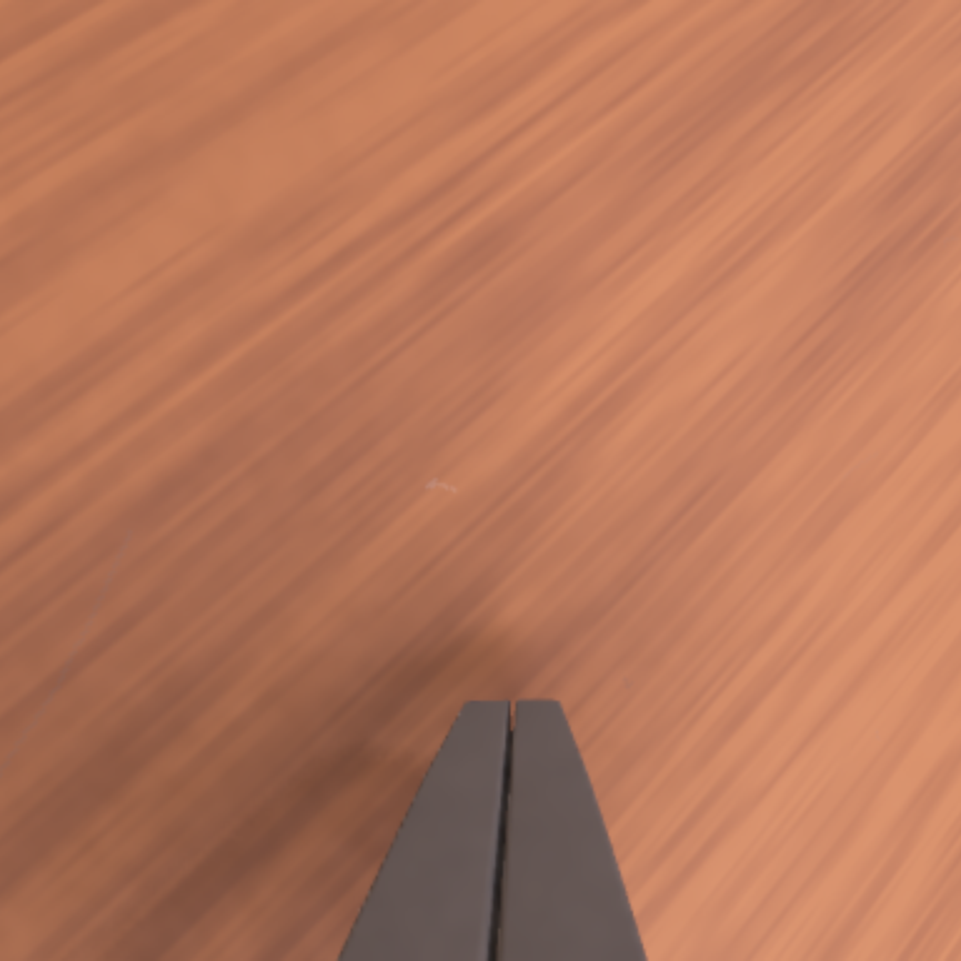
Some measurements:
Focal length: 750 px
Guess how far the point at 666,81 is from the lens.
A. 11.2 cm
B. 23.6 cm
C. 7.7 cm
D. 16.2 cm
Answer:
D
What advance is still needed to bring the fingertips level with the point at 409,249?
A. 6.0 cm
B. 28.3 cm
C. 2.8 cm
D. 13.1 cm
Answer:
A
would 3 cm of forward travel leave the gripper short of the point at 369,356
A. Yes
B. No
Answer:
A
